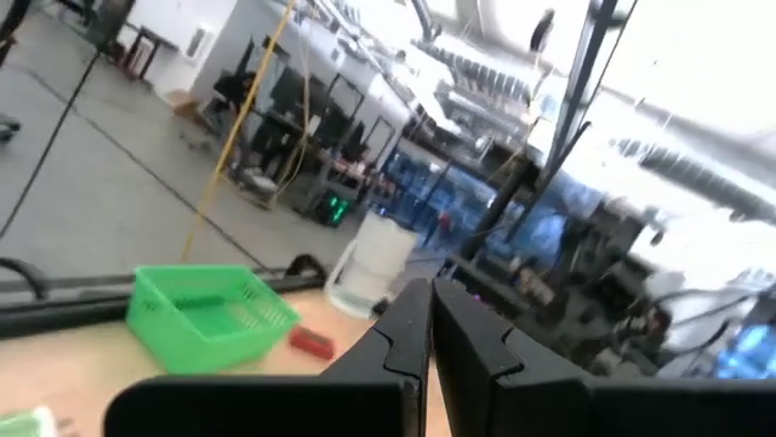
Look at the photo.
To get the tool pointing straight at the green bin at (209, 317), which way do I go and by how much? left: 22.2 cm and down: 20.3 cm
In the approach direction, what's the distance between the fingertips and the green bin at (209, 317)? approximately 29.1 cm
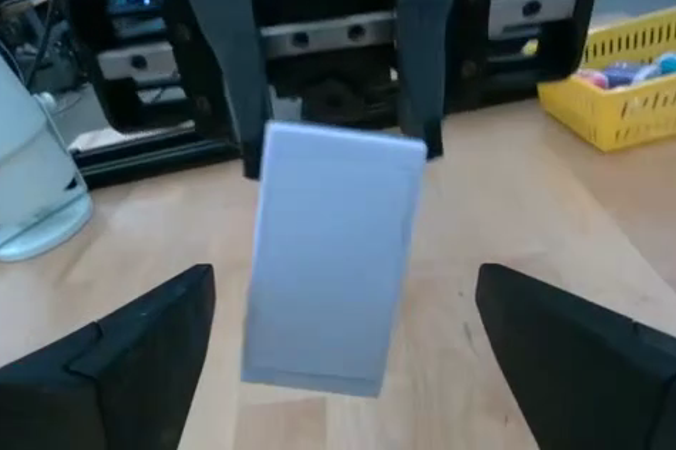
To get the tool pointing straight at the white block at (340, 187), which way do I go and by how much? left: 0.1 cm and up: 2.4 cm
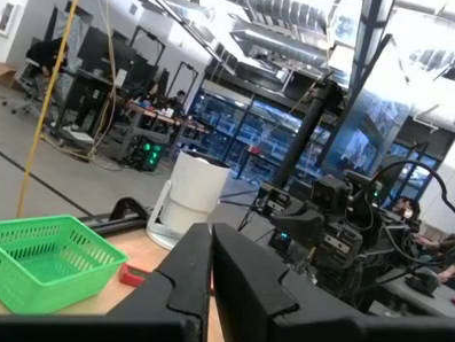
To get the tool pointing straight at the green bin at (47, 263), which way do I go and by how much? left: 17.2 cm and down: 21.9 cm
